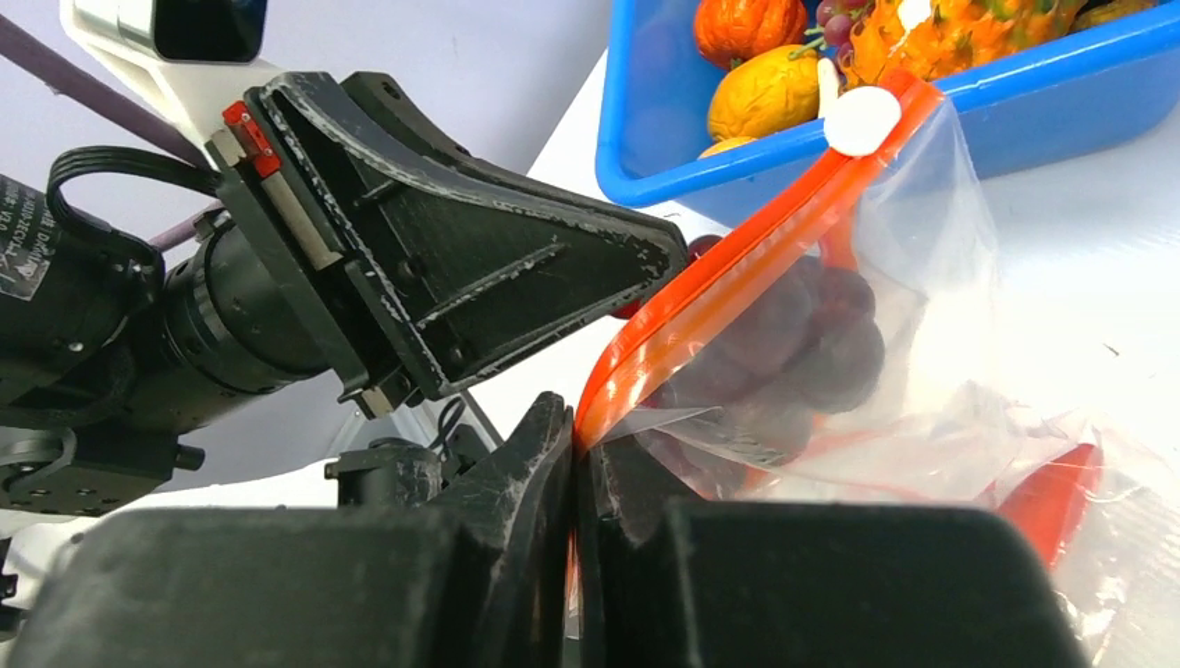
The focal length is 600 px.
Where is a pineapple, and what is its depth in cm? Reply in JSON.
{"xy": [977, 31], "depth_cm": 27.2}
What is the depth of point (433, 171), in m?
0.173
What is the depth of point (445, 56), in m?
0.584
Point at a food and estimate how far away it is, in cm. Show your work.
Pixel: (739, 27)
Edge pixels: (695, 35), (802, 35)
Size in the image = 802 - 695 = 107 px
Real size ≈ 7.6 cm
Distance = focal length × real size / size in the image = 600 × 7.6 / 107 = 42.6 cm
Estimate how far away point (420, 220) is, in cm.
17.7
